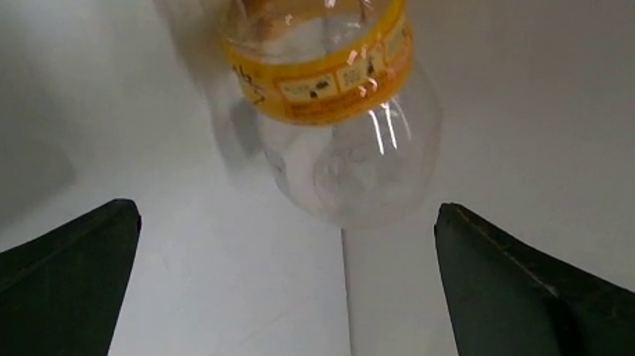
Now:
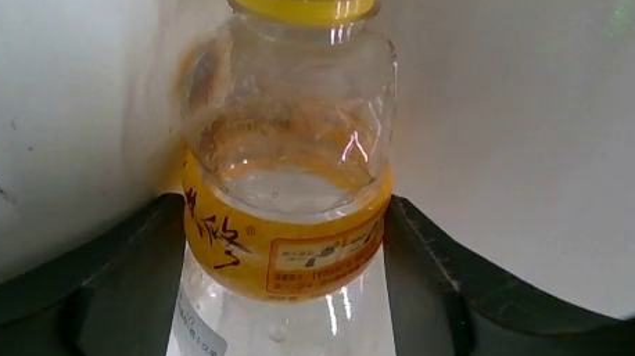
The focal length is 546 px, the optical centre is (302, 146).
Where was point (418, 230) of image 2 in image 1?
on the gripper
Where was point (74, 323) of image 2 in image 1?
on the gripper
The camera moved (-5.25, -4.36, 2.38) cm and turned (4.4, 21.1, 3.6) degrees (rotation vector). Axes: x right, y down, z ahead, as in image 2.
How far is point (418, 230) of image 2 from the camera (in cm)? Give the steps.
In image 1: it moves with the camera, so can't triangulate
Depth by eye ≈ 11.4 cm
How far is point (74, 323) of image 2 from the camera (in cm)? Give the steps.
In image 1: it moves with the camera, so can't triangulate
Depth by eye ≈ 8.0 cm
